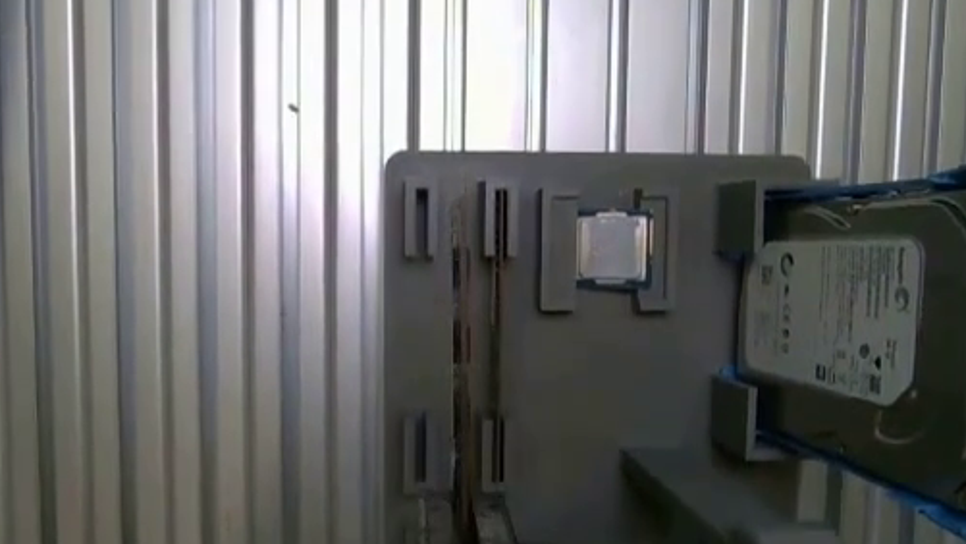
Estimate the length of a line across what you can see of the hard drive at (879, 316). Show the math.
True span ≈ 10.3 cm
Edges: (879, 186), (879, 477)
Span in the image = 477 − 186 = 291 px
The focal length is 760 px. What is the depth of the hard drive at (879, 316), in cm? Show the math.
Distance from the camera = focal length × true span ÷ span in the image = 760 × 10.3 ÷ 291 = 26.9 cm
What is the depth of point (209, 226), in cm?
36.5
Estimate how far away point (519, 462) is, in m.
0.37
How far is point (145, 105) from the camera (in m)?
0.36
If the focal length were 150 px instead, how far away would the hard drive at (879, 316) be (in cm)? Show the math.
Distance from the camera = focal length × true span ÷ span in the image = 150 × 10.3 ÷ 291 = 5.3 cm
